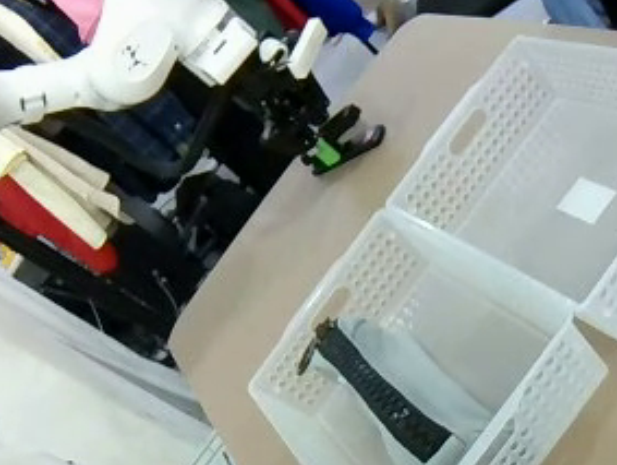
point (260, 77) depth estimate	91.3 cm
point (260, 385) distance to camera	73.3 cm
point (485, 118) ↔ point (581, 450) distance	36.9 cm
point (587, 308) distance from lens	48.6 cm
